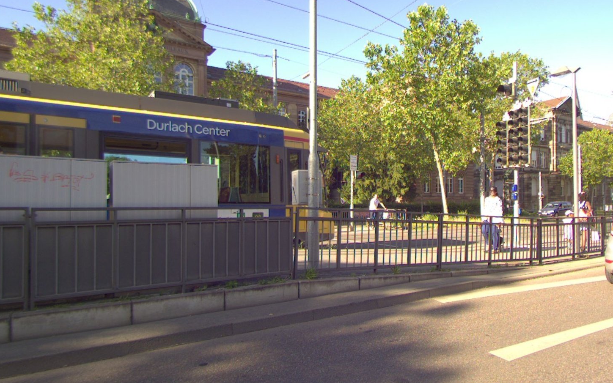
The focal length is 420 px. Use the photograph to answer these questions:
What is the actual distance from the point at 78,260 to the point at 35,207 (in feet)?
2.06

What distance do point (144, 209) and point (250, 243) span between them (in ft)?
4.21

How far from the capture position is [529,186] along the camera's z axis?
66.6 meters

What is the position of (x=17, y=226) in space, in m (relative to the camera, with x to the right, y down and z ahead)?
(-2.69, 0.32, 4.08)

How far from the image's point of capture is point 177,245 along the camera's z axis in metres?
4.83

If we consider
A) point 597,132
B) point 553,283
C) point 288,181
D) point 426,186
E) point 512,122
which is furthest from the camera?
point 597,132

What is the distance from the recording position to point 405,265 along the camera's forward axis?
6.91 metres

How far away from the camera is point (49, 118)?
7.40 metres

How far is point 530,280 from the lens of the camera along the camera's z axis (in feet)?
23.0

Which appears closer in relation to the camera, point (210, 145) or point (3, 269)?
point (3, 269)

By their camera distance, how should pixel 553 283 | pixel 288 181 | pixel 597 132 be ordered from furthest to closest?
pixel 597 132, pixel 553 283, pixel 288 181

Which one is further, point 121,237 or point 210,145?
point 210,145

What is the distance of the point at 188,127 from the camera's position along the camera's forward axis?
8.61 meters

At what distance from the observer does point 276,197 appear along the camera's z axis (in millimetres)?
9667

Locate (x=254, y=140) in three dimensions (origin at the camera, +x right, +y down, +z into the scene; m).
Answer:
(-1.15, -1.08, 9.35)

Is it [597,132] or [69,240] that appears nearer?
[69,240]

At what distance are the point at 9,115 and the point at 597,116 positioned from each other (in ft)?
86.4

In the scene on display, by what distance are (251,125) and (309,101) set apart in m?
3.48

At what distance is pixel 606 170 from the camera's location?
71135 mm

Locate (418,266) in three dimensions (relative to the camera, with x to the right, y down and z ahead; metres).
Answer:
(1.91, 1.22, 6.93)

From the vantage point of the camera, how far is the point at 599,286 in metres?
6.56

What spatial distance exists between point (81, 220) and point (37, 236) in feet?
1.29

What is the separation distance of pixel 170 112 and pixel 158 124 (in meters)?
0.40
